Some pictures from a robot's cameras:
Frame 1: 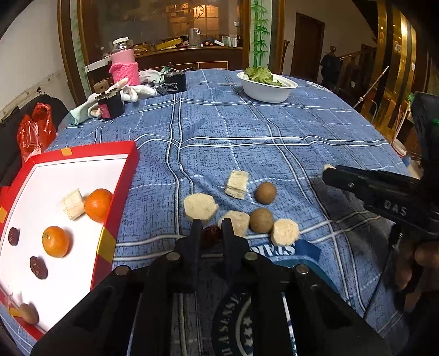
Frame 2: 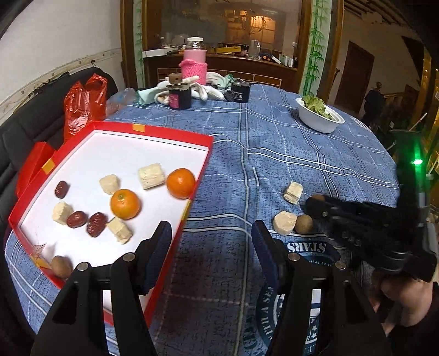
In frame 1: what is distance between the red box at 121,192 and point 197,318 5.4 inches.
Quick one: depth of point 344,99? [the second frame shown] 118.9 inches.
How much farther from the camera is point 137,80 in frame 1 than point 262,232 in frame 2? 11.7 inches.
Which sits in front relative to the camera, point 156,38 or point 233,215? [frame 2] Point 233,215.
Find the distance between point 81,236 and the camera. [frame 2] 5.7 inches.
